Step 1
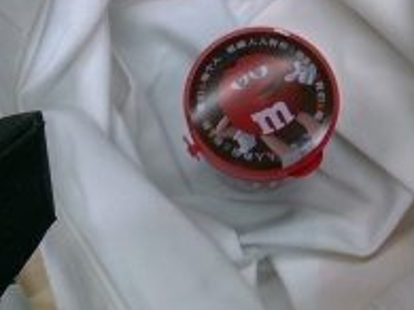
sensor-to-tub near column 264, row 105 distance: 18 cm.
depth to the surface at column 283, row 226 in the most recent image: 22 cm.
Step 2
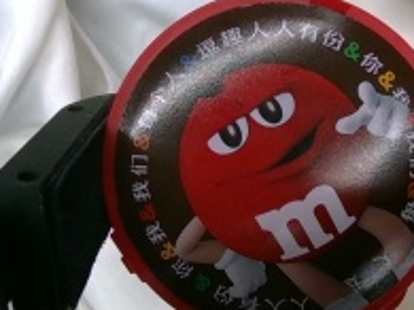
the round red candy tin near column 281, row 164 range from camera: 7 cm.
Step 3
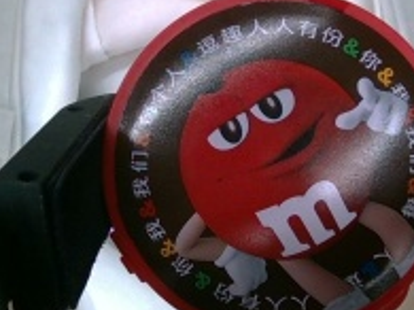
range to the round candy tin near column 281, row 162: 7 cm.
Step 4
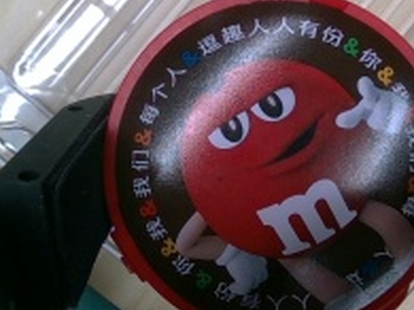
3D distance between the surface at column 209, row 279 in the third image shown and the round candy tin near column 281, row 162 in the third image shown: 2 cm.
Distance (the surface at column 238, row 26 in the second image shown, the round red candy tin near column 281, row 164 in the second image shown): 2 cm.
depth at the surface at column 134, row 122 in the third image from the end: 8 cm.
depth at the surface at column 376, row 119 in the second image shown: 7 cm.
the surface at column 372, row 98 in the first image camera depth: 25 cm.
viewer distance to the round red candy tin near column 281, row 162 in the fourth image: 7 cm.
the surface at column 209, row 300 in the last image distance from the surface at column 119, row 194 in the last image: 2 cm.
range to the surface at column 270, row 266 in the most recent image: 7 cm.
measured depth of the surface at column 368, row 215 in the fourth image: 7 cm.
